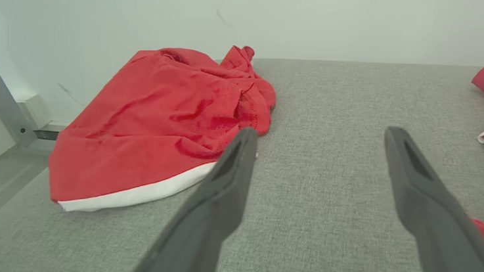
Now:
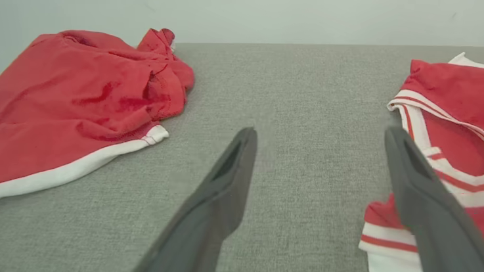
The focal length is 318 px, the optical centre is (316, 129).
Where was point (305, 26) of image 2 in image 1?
[374, 42]
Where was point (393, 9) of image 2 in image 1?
[469, 27]
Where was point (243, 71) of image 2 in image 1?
[322, 91]
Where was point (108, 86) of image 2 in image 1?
[202, 103]
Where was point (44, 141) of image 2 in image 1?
[145, 156]
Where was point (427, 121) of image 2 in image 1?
out of view
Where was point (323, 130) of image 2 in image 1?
hidden
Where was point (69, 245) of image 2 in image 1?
hidden
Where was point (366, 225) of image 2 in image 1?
out of view
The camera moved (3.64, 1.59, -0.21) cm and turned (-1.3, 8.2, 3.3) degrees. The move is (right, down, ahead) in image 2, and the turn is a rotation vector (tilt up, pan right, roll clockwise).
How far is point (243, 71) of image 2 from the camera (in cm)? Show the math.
Match in image 1: (322, 91)
Lens distortion: small
With the camera's turn undone = (322, 91) rotated by (1.3, -8.2, -3.3) degrees = (274, 84)
Parallax in x = 274 - 243 = 31 px
Pixels from centre = 274 - 316 = -42 px
Depth = (focal length * move right - pixels from centre * move ahead) / parallax = (318 * 3.64 - (-42) * (-0.21)) / 31 = (1157.52 - 8.82) / 31 = 1148.7 / 31 = 37.1 cm
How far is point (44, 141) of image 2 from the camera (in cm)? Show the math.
Match in image 1: (145, 156)
Lens distortion: too large to triangulate
Depth: about 23.5 cm
